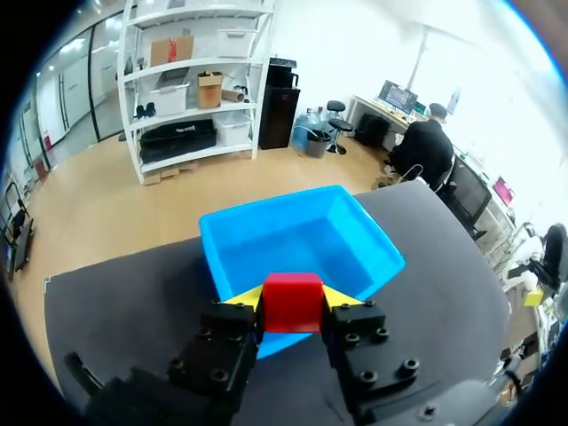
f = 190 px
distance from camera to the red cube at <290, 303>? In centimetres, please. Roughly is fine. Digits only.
10
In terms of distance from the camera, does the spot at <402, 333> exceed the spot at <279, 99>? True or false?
false
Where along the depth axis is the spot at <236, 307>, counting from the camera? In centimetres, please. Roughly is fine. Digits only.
8
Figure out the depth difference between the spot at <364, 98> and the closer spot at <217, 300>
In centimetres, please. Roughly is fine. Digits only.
185
